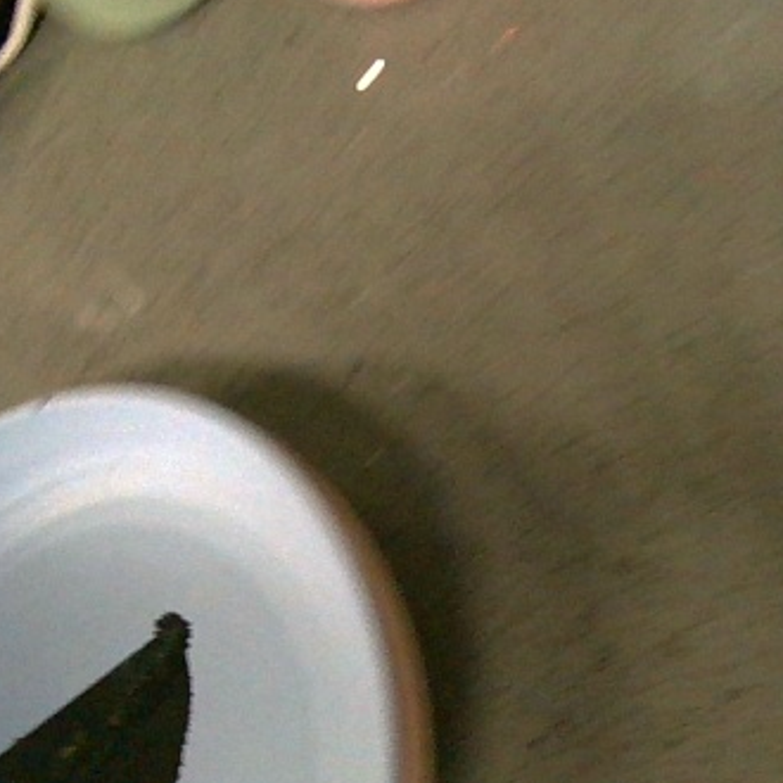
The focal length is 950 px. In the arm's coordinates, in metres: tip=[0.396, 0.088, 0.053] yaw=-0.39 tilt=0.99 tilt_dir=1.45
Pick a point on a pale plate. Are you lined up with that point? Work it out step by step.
Pale plate: pixel (22, 563)
Going straight down, the gripper lands at: (737, 775)
Gap right in the picture ≈ -0.221 m
Gap up in the picture ≈ 0.068 m
Picture right, in the arm's axes = (cos(yaw), sin(yaw)) = (cos(-0.39), sin(-0.39)) = (0.925, -0.380)
Picture up, in the arm's axes = (-sin(yaw), cos(yaw)) = (0.380, 0.925)
Move = gap right × picture right + gap up × picture up = -0.221 × (0.925, -0.380) + 0.068 × (0.380, 0.925) = (-0.179, 0.147) m
New position = tip + move = (0.396, 0.088) + (-0.179, 0.147) = (0.217, 0.235) m
Length of the move = √((-0.179)² + 0.147²) = 0.232 m
Lined up (within 0.02 m)? 0.232 ≥ 0.02, so no
